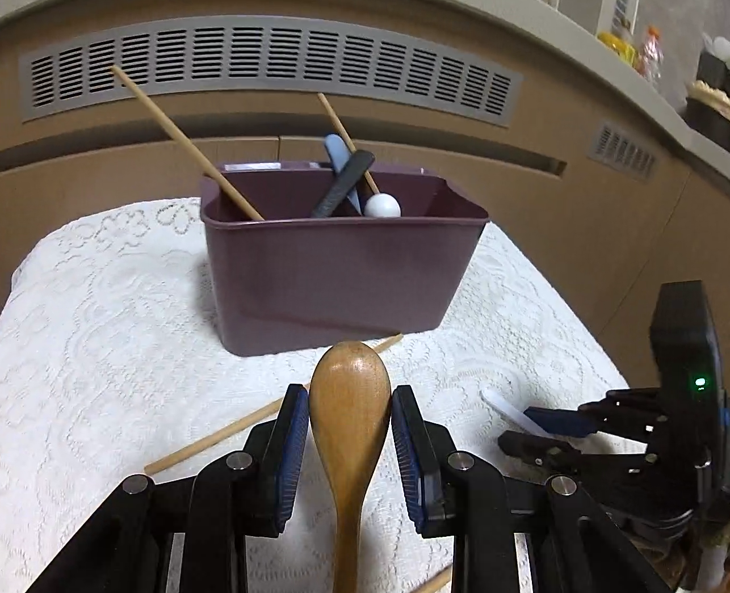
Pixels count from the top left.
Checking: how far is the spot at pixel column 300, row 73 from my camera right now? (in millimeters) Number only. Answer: 294
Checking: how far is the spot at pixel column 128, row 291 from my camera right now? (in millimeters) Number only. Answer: 248
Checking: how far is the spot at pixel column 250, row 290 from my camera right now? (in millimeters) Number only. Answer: 194
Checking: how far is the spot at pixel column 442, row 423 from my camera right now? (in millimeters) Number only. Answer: 220
